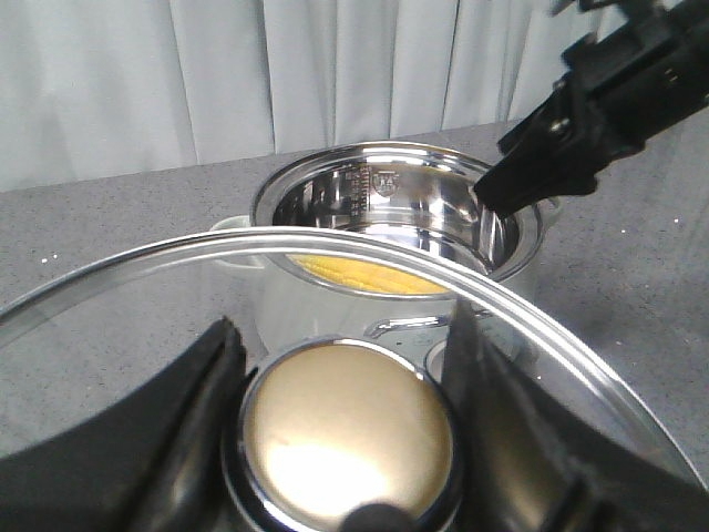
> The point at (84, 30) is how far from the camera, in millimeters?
645
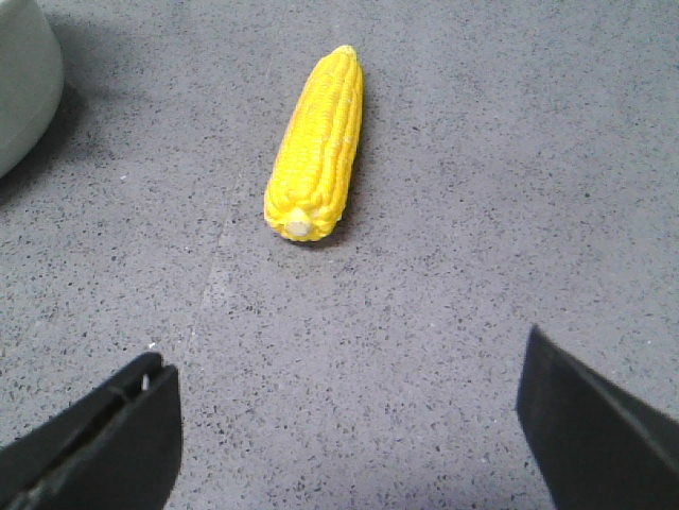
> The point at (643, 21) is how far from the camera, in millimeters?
468
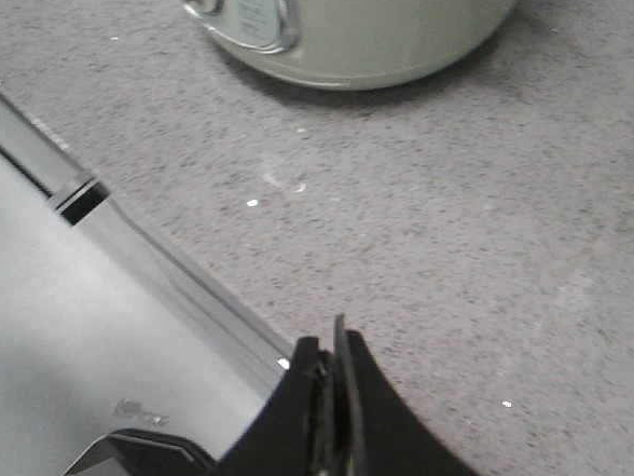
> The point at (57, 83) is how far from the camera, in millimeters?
382
